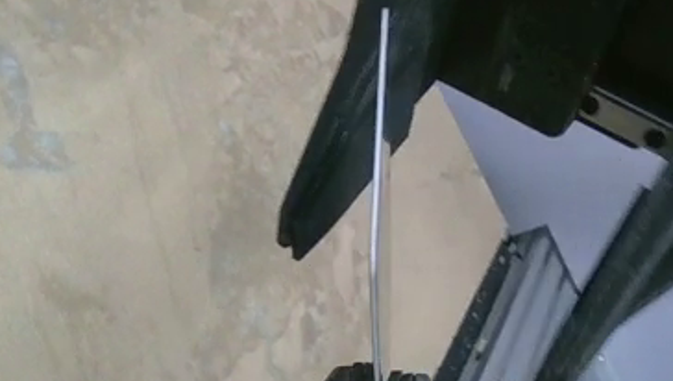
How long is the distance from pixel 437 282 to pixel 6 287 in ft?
1.023

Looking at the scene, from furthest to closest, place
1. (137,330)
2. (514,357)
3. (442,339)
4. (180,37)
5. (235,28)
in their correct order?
(514,357), (442,339), (235,28), (180,37), (137,330)

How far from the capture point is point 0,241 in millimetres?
313

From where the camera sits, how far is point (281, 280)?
42.7 centimetres

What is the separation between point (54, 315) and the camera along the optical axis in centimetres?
31.9

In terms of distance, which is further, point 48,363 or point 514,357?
point 514,357

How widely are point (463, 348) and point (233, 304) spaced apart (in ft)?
0.717

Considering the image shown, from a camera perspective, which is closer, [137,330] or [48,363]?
[48,363]

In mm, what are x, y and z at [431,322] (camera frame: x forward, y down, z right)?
(531, 89, 65)

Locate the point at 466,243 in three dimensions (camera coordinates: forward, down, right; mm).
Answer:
(602, 41, 100)

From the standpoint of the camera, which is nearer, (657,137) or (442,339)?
(657,137)

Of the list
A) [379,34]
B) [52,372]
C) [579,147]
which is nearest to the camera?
[379,34]

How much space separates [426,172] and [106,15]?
268mm

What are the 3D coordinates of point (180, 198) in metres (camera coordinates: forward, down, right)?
(0.389, 0.005, -0.073)

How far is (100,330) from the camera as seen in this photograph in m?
0.333

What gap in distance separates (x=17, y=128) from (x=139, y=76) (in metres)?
0.075

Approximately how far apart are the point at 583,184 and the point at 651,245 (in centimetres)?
55.0

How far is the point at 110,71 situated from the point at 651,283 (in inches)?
11.11

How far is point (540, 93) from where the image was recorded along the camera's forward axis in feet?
0.700

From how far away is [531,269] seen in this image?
2.214ft

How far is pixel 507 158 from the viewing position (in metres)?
0.681

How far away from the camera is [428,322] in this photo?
0.528m

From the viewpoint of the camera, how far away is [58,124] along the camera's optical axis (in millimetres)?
349
